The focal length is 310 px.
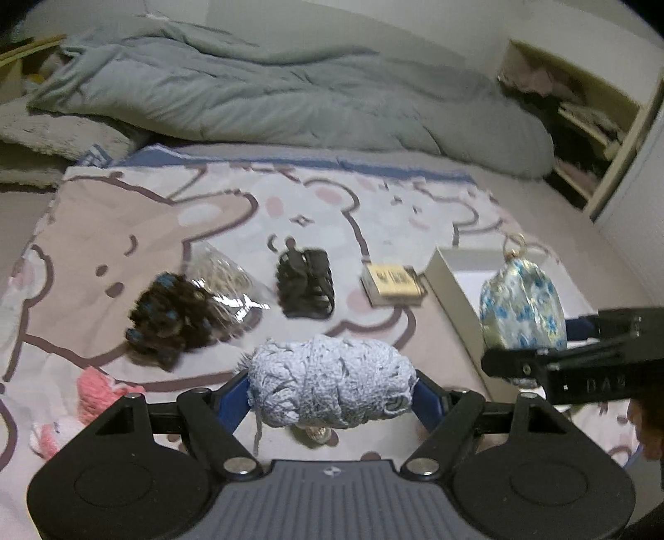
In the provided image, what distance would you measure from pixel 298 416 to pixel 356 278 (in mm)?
294

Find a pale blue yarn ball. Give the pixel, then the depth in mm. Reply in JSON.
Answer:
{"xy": [328, 374], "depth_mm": 123}

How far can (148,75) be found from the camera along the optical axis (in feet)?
1.401

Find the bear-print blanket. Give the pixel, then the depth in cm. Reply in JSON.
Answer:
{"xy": [124, 232], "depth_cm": 35.8}

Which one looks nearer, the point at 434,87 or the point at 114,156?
the point at 114,156

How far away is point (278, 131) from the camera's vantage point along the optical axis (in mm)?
636

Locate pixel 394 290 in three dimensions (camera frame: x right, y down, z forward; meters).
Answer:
(0.076, -0.015, 0.369)

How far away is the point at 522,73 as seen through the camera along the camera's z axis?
102.0cm

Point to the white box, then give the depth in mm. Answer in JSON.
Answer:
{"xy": [452, 286], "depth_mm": 382}

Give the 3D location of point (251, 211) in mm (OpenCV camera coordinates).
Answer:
(-120, -137, 439)

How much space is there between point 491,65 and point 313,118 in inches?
49.65

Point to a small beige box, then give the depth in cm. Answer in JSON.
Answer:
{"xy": [392, 284], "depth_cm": 37.4}

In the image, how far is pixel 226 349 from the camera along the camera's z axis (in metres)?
0.293

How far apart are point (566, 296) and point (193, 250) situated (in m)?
0.649

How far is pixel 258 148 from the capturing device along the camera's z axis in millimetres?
625

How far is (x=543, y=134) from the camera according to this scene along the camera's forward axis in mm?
942

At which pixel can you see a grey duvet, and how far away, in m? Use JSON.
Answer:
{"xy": [269, 91], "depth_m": 0.628}

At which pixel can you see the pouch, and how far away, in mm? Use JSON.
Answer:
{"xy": [523, 307], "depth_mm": 183}

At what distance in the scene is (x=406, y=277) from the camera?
39.2 cm

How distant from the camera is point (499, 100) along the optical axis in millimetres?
1024

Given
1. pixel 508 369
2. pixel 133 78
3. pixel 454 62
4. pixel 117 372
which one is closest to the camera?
pixel 508 369

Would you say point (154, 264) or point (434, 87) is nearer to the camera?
point (154, 264)

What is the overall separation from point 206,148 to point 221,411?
65.8 centimetres
